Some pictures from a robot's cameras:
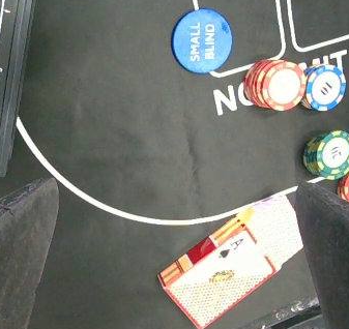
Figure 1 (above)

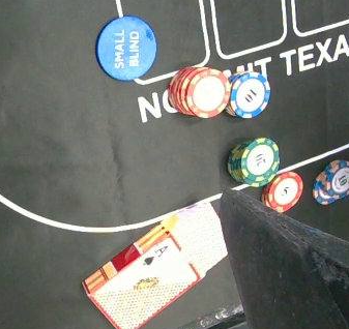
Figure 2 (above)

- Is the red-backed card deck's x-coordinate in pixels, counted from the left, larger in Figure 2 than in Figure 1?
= no
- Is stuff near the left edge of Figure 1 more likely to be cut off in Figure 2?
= yes
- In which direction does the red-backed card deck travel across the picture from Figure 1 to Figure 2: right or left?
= left
